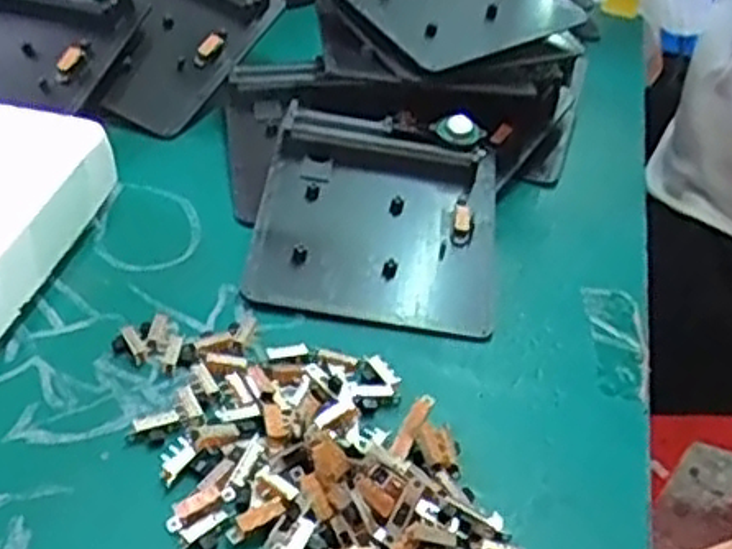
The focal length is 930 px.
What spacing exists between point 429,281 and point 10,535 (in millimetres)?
205

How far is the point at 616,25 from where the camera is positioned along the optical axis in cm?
71.4

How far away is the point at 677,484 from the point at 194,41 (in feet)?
3.880

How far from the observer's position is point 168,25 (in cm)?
54.9

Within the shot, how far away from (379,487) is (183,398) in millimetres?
84

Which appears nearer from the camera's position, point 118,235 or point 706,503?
point 118,235

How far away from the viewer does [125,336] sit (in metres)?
0.368

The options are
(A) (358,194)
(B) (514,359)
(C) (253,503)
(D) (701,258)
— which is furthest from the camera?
(D) (701,258)

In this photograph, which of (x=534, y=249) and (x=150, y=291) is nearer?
(x=150, y=291)

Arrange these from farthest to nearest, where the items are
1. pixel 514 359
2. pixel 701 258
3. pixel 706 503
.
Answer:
pixel 706 503
pixel 701 258
pixel 514 359

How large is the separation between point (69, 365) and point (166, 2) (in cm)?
28.0

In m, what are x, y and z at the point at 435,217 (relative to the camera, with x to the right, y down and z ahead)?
(0.033, -0.027, 0.447)

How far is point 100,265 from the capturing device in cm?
41.1

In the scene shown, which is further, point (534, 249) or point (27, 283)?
point (534, 249)

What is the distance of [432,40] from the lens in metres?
0.497

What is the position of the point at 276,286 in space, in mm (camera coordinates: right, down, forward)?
(-39, 5, 405)

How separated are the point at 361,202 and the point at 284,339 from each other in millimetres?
100

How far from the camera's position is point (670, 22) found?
0.854 meters

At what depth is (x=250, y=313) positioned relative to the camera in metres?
0.393

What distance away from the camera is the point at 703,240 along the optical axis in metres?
0.783

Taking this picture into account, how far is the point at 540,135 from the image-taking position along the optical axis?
526 millimetres

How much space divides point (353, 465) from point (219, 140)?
9.64 inches

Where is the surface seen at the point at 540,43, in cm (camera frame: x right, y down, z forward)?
(9.8, -12.9, 52.8)
